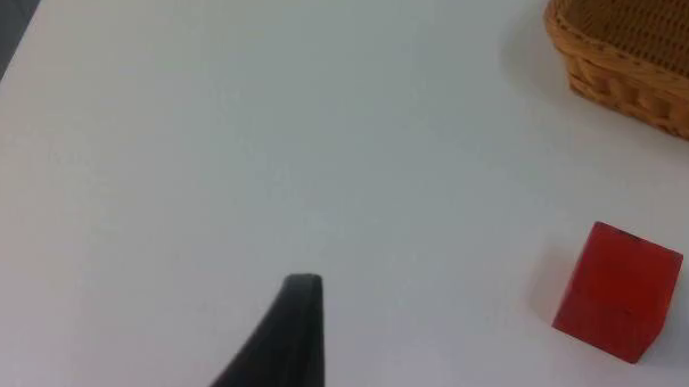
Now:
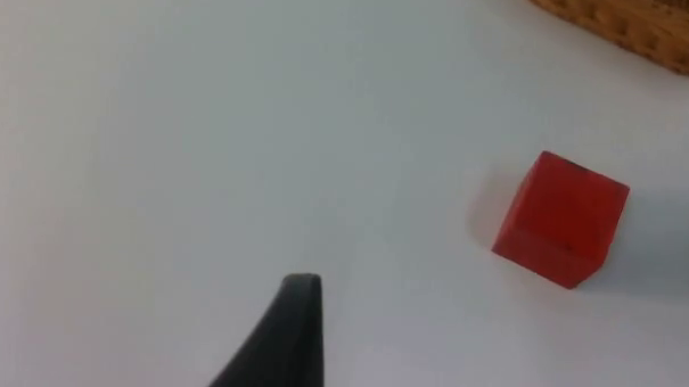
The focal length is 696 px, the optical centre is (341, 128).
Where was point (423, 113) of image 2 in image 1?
[475, 193]
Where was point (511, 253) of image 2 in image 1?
[571, 325]
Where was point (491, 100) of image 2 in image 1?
[542, 181]
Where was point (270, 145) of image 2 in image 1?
[330, 222]
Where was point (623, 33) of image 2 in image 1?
[666, 117]
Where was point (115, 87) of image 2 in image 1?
[189, 171]
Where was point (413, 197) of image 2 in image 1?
[470, 272]
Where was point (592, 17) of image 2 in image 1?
[635, 103]
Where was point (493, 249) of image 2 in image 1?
[553, 325]
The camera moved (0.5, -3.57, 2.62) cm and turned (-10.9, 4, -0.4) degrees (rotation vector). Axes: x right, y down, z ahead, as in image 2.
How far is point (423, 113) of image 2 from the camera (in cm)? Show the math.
Same point in image 1: (475, 193)
Lens distortion: small
Without the rotation = (475, 193) rotated by (10.9, -4, 0.4) degrees = (425, 61)
Shift in y = 61 − 113 = -52 px
Pixels from centre = 61 − 128 = -67 px
Depth = (focal length × move down − pixels from centre × move ahead) ÷ shift = (696 × (-3.57) − (-67) × 2.62) ÷ (-52) = (-2484.72 − (-175.54)) ÷ (-52) = -2309.18 ÷ (-52) = 44.4 cm
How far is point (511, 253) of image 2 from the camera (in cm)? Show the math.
Same point in image 1: (571, 325)
Lens distortion: small
Without the rotation = (571, 325) rotated by (10.9, -4, 0.4) degrees = (510, 187)
Shift in y = 187 − 253 = -66 px
Pixels from centre = 187 − 128 = 59 px
Depth = (focal length × move down − pixels from centre × move ahead) ÷ shift = (696 × (-3.57) − 59 × 2.62) ÷ (-66) = (-2484.72 − 154.58) ÷ (-66) = -2639.3 ÷ (-66) = 40.0 cm
